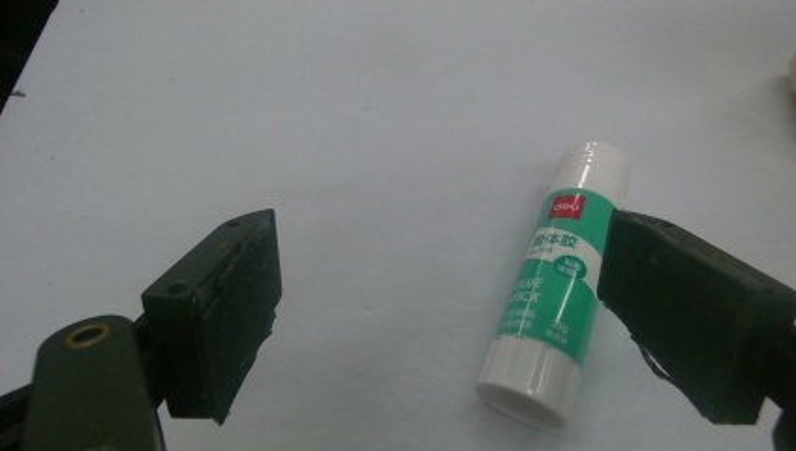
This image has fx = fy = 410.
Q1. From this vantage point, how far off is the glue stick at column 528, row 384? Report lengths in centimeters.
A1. 10.0 cm

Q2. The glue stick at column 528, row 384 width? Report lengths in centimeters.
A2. 2.2 cm

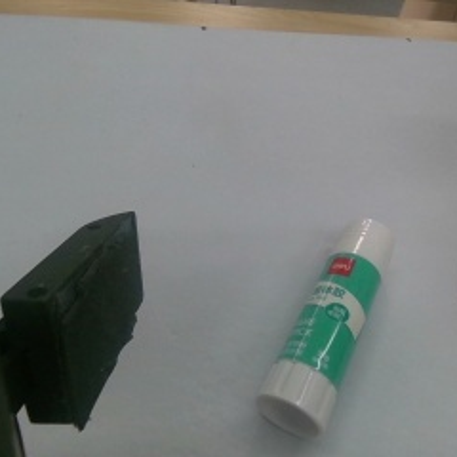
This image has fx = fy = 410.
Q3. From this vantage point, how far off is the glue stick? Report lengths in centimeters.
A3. 13.3 cm

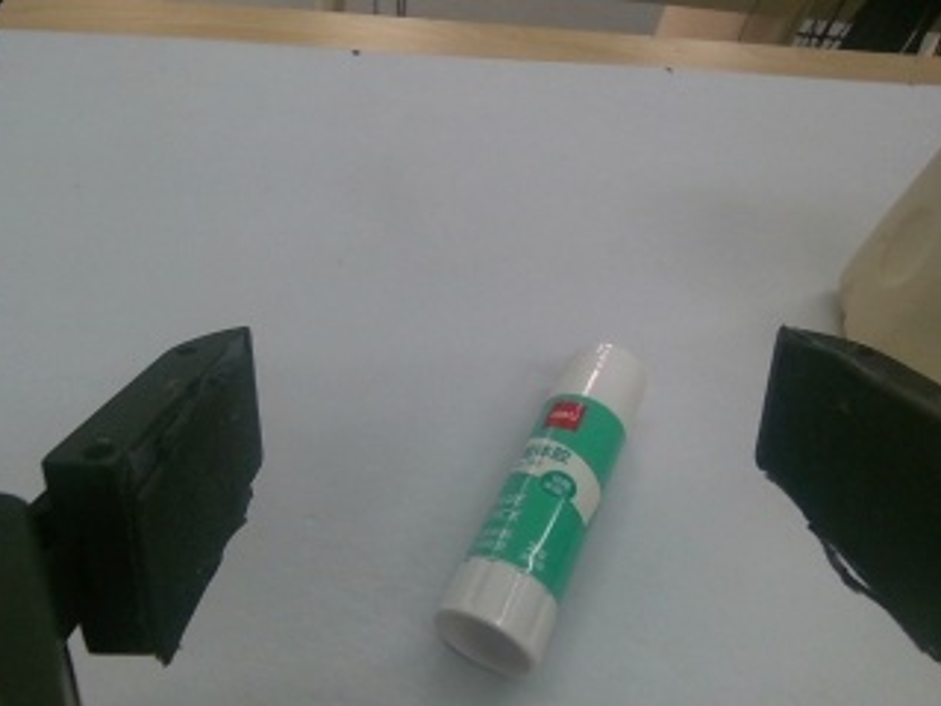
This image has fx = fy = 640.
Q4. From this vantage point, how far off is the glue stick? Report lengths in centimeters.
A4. 13.8 cm

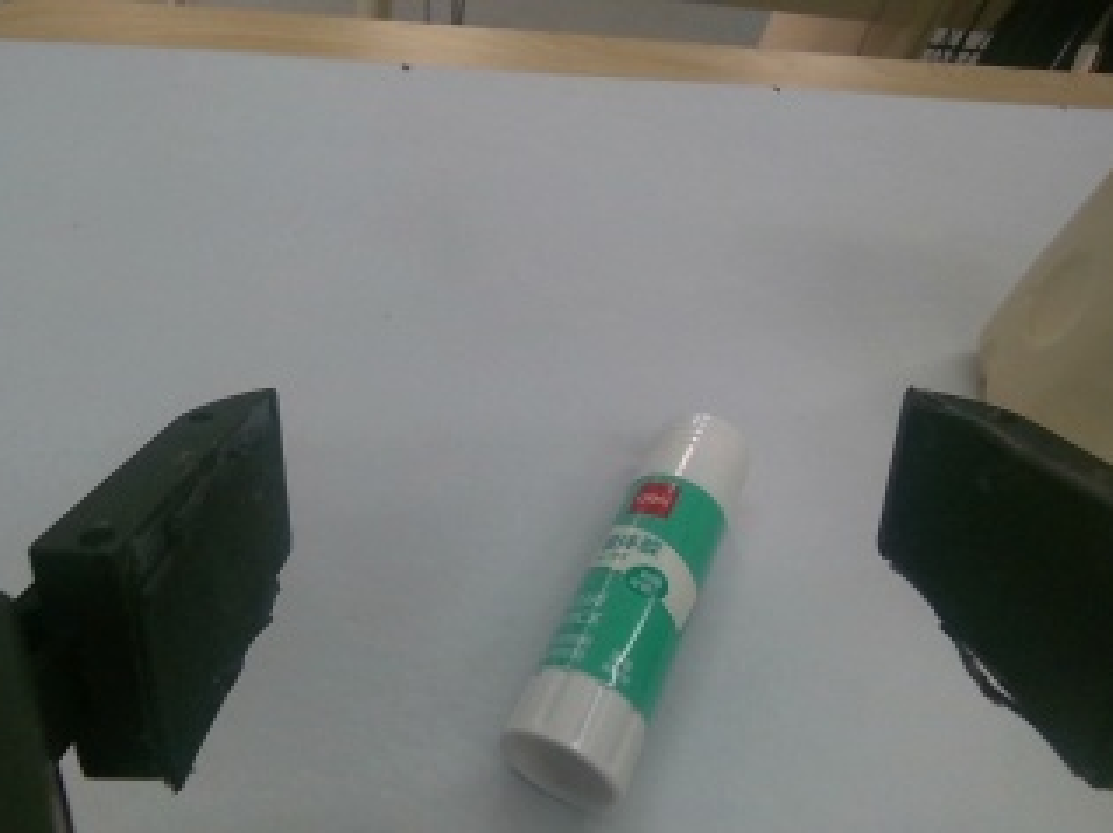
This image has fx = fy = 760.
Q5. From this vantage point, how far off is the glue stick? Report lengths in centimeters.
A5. 13.9 cm

